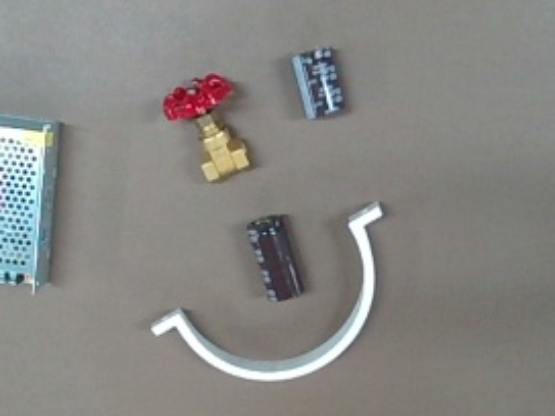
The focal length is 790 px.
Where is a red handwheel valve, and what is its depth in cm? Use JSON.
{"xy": [192, 100], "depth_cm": 55.9}
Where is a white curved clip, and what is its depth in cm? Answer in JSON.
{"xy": [311, 361], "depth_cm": 61.8}
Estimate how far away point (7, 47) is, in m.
0.60
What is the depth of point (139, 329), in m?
0.64
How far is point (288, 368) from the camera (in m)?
0.62
